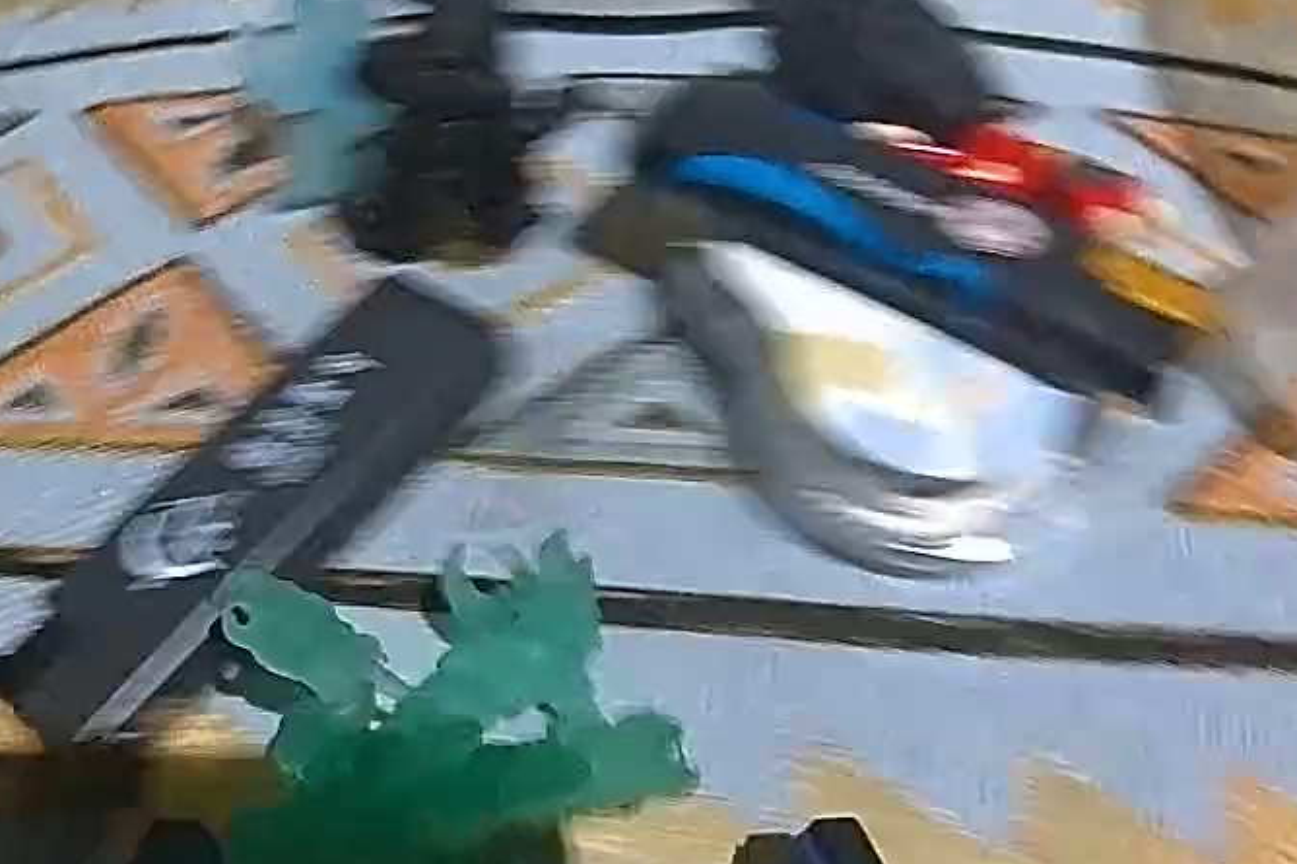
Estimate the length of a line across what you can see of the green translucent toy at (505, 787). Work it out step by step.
Physical span ~ 5.3 cm
Edges: (240, 816), (690, 767)
Apparent span = sqrt((690 - 240)**2 + (816 - 767)**2) = 453 px
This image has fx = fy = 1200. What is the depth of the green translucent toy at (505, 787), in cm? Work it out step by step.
Depth = focal length * physical span / apparent span = 1200 * 5.3 / 453 = 14.0 cm
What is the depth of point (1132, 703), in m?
0.129
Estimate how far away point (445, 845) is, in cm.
13.3
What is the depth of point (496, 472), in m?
0.161
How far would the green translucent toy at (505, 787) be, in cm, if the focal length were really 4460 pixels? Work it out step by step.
Depth = focal length * physical span / apparent span = 4460 * 5.3 / 453 = 52.2 cm
